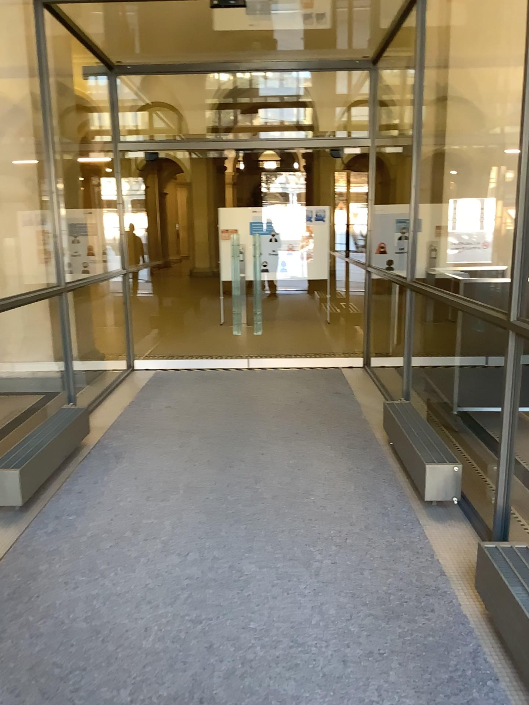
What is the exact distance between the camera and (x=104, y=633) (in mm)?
2299

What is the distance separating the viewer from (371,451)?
412 centimetres

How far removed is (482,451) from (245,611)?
168 centimetres

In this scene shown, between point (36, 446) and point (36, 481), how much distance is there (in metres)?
0.25

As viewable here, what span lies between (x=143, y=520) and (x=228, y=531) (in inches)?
19.1

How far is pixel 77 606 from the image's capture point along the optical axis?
2.46 metres

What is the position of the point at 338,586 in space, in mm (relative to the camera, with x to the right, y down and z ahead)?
(332, 1063, 2566)

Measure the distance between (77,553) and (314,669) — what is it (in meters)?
1.34

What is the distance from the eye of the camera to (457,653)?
216cm

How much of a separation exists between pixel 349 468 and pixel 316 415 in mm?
1087

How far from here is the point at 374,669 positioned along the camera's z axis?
6.87 feet

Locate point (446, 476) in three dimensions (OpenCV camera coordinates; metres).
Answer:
(0.99, 0.72, 3.17)

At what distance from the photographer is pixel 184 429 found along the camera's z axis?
181 inches

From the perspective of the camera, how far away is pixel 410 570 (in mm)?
2674

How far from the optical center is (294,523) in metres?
3.13

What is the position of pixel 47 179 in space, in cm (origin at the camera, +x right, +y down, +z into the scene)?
(-167, -128, 449)

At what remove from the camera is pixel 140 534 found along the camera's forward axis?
3.03 m

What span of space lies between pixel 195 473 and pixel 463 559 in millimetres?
1743
